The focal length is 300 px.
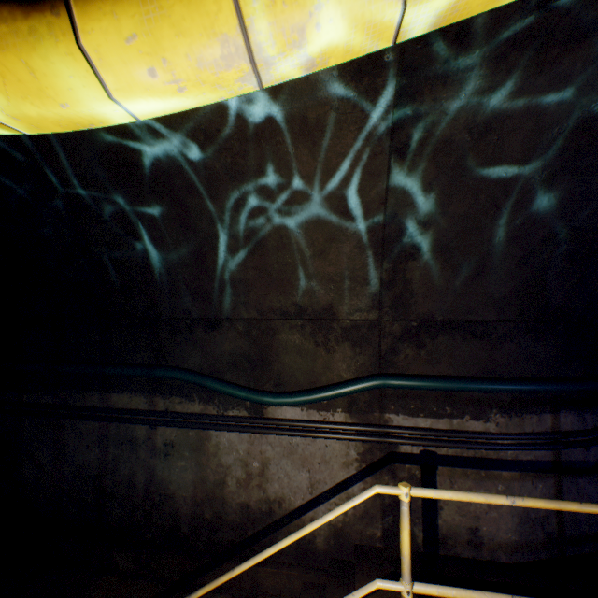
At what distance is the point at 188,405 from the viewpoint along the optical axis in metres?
3.43

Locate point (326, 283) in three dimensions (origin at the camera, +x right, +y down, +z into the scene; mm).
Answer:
(283, -159, 3074)

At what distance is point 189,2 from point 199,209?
6.96 feet

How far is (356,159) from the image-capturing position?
2395 millimetres

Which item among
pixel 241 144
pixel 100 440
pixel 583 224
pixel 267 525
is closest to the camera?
pixel 241 144

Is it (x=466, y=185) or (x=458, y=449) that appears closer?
(x=466, y=185)

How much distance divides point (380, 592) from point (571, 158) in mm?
3723

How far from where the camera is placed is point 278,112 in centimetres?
217

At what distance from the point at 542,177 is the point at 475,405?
2092 mm

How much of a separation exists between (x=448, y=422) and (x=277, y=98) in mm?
3221

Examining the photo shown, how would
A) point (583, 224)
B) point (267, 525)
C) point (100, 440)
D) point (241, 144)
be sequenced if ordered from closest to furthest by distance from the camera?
point (241, 144) → point (583, 224) → point (267, 525) → point (100, 440)

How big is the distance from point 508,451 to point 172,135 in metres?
4.13

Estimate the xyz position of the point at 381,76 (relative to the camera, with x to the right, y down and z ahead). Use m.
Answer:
(0.53, -1.43, 1.92)

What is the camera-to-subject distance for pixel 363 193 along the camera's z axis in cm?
259

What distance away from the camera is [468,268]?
2812 mm

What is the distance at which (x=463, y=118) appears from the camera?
209 centimetres

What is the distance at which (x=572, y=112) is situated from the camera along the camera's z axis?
2.01m

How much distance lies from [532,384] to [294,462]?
97.0 inches

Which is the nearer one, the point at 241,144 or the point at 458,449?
the point at 241,144

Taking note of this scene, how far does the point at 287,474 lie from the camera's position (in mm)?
3188

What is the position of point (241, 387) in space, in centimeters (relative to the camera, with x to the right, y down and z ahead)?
(-62, 95, 322)

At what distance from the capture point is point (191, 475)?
11.0 ft

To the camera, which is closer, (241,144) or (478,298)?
(241,144)
